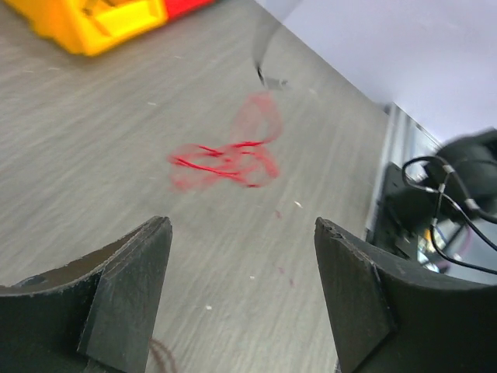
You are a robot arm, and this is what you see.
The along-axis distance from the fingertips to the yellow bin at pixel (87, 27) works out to 19.9 cm.
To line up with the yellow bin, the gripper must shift left.
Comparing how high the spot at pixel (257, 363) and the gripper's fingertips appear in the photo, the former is lower.
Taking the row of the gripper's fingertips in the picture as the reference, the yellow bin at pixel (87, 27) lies above it.
